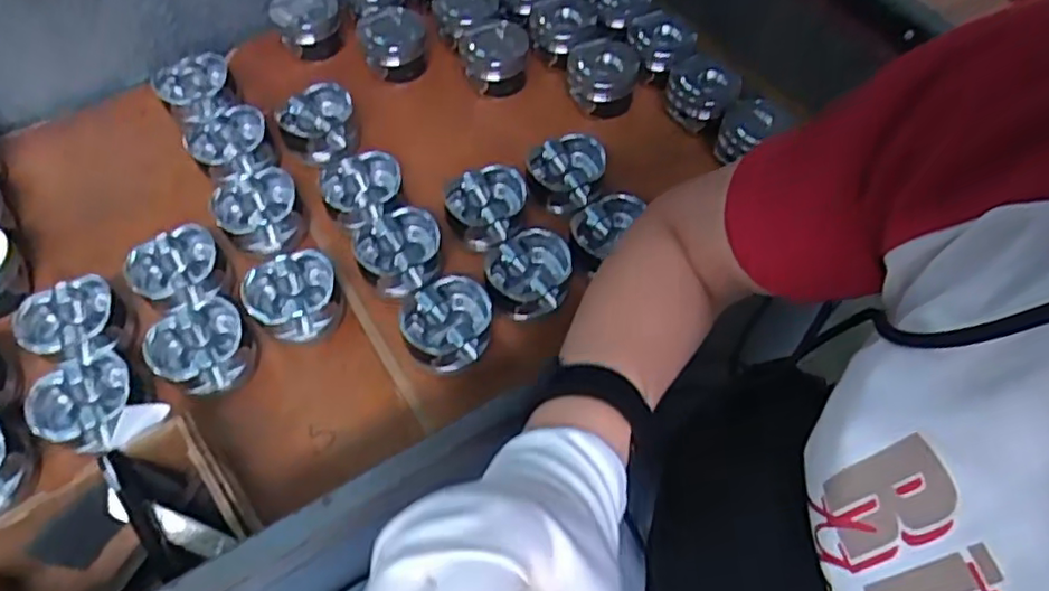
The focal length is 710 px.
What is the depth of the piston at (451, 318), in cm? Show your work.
Edge pixels: (445, 275), (445, 373)
Actual span ≈ 9.2 cm
Apparent span = 373 - 275 = 98 px
Depth = focal length × actual span / apparent span = 710 × 9.2 / 98 = 66.7 cm
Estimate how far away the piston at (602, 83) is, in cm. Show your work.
Edge pixels: (602, 38), (603, 118)
Actual span ≈ 9.7 cm
Apparent span = √((603 - 602)² + (118 - 38)²) = 80 px
Depth = focal length × actual span / apparent span = 710 × 9.7 / 80 = 86.1 cm
